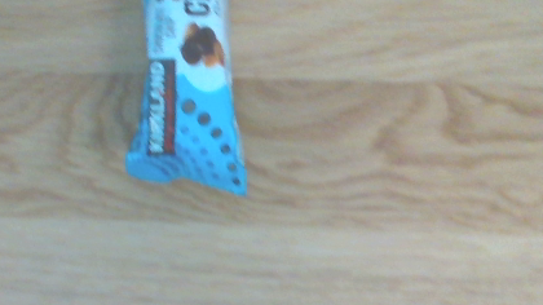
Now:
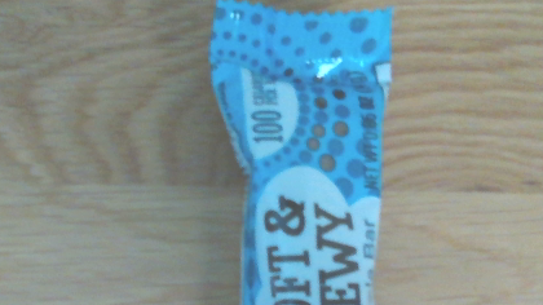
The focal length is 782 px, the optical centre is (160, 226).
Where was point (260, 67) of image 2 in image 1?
out of view
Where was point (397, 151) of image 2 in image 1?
out of view
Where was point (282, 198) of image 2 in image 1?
out of view
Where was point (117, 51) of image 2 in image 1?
out of view
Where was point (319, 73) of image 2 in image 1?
out of view
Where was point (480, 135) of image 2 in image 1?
out of view
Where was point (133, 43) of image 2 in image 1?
out of view
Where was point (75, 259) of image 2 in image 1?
out of view
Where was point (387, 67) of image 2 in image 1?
out of view
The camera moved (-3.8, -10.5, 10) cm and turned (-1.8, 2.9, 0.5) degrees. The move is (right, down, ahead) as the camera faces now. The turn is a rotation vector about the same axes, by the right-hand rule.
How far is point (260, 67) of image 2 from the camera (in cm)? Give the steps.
Same point in image 1: out of view, so can't triangulate
Estimated depth ~ 17.1 cm
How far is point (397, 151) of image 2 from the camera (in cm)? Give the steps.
Same point in image 1: out of view, so can't triangulate
Estimated depth ~ 18.3 cm
